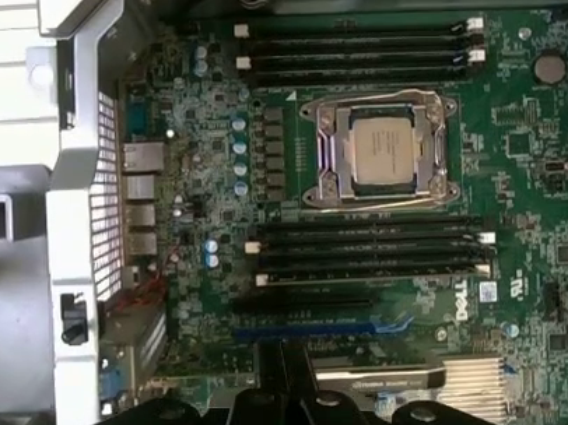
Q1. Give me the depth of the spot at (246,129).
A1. 35.7 centimetres.

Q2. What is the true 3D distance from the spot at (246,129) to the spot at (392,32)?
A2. 11.3 centimetres.

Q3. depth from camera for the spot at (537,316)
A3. 37.6 centimetres.

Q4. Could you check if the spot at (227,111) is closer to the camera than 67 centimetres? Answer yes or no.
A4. Yes.

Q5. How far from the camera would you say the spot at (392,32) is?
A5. 35.8 centimetres.

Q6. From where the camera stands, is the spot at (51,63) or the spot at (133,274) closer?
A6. The spot at (51,63).

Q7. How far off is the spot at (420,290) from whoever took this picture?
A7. 37.0 centimetres.

